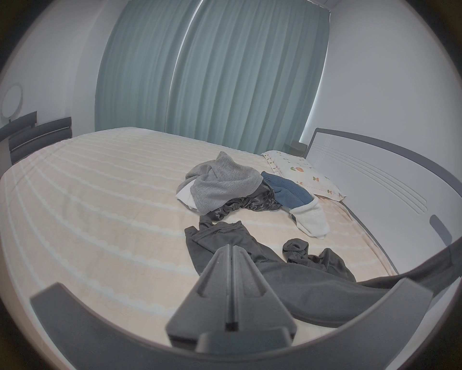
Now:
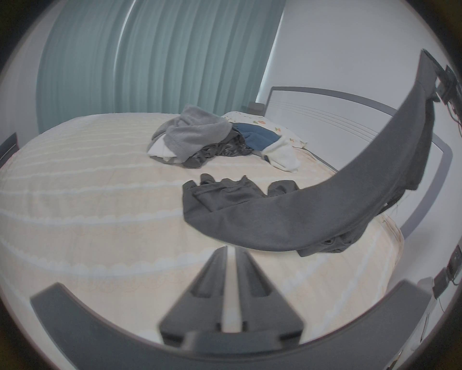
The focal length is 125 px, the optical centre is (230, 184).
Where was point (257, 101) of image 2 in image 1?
[300, 141]
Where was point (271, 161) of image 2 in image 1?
[297, 222]
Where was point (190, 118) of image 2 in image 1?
[219, 170]
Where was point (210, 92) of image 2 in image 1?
[255, 127]
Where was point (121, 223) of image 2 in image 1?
[135, 262]
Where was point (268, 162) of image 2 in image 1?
[295, 222]
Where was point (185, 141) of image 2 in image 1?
[208, 197]
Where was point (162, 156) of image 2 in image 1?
[187, 204]
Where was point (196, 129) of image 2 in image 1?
[222, 185]
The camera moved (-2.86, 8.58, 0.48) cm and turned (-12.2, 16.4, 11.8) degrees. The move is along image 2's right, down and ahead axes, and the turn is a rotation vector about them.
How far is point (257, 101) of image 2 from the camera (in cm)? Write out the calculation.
In image 1: (300, 141)
Lens distortion: too large to triangulate
Depth by eye ≈ 137.4 cm
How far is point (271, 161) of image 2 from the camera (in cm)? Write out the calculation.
In image 1: (297, 222)
Lens distortion: too large to triangulate
Depth by eye ≈ 42.8 cm
